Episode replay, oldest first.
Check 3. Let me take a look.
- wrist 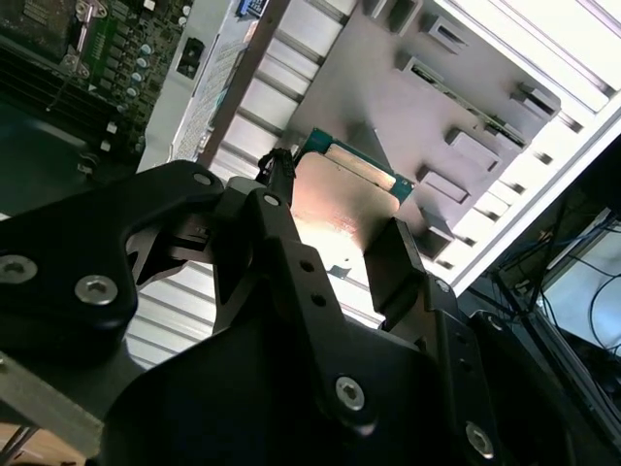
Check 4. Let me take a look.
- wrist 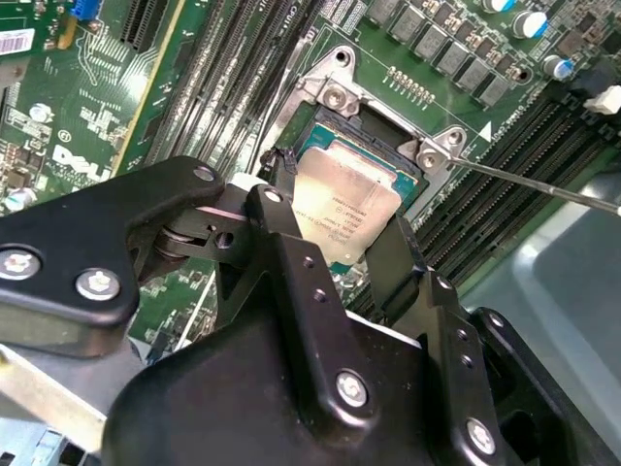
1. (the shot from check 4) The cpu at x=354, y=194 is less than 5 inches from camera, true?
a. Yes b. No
b.
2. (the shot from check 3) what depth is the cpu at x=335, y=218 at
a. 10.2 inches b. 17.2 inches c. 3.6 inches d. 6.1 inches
d.
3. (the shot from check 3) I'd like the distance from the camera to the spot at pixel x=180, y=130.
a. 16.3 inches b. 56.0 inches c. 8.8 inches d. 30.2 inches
c.
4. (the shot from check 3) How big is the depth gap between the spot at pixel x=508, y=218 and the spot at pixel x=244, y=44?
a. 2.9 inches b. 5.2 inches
b.
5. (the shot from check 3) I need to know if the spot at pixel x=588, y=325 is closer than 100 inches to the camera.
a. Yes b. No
a.
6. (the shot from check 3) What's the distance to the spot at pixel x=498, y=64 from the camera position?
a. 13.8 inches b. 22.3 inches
a.
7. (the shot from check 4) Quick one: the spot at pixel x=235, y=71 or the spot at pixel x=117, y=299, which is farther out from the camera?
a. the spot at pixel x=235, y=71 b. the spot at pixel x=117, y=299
a.
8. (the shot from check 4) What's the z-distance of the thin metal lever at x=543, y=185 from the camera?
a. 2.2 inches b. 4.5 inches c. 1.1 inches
b.
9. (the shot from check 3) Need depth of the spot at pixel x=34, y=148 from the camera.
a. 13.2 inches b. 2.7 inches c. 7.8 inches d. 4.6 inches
a.
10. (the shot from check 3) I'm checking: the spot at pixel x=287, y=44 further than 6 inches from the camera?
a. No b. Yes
b.
